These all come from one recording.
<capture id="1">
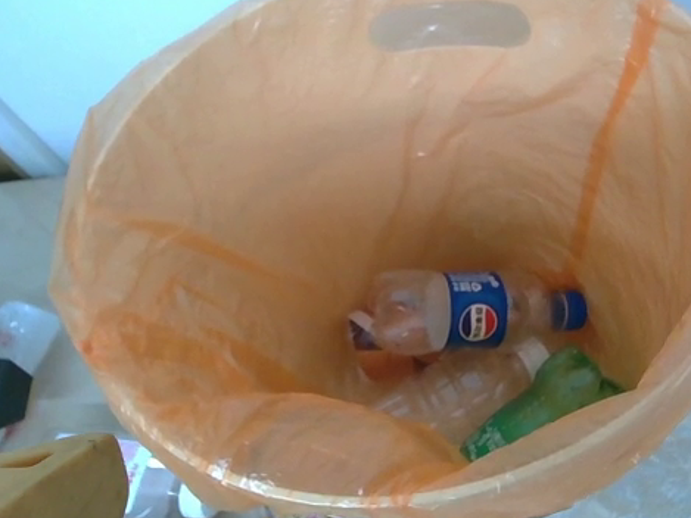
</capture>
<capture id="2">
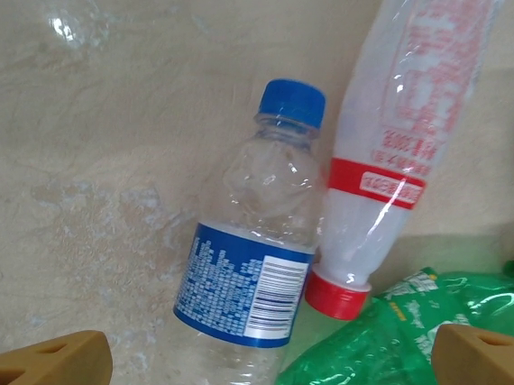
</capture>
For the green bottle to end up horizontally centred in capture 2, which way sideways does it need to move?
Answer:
left
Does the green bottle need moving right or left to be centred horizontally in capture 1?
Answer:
left
